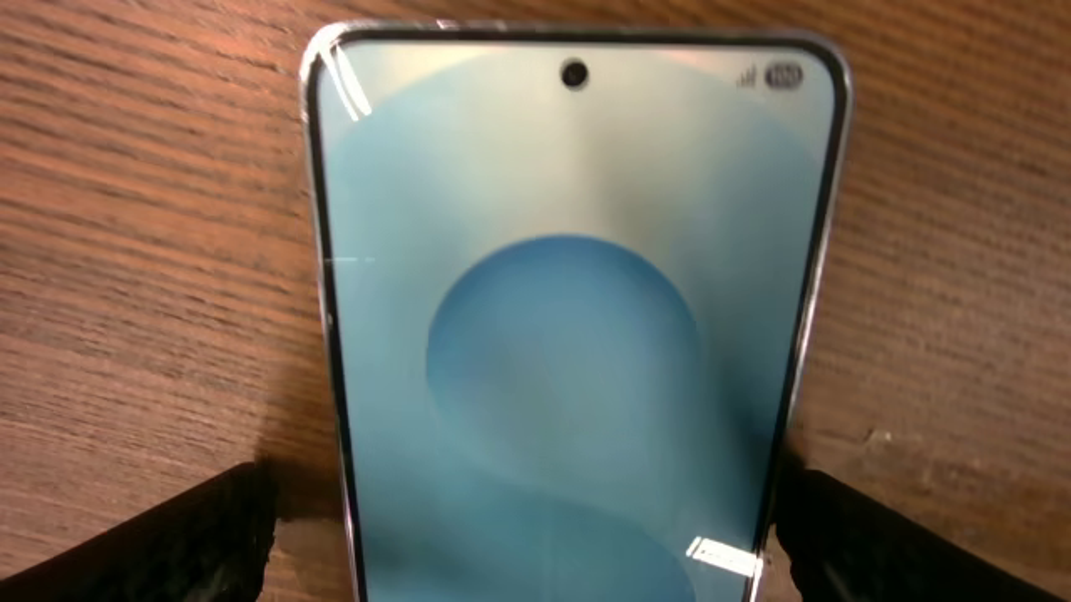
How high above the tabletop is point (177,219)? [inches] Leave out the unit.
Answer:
0.0
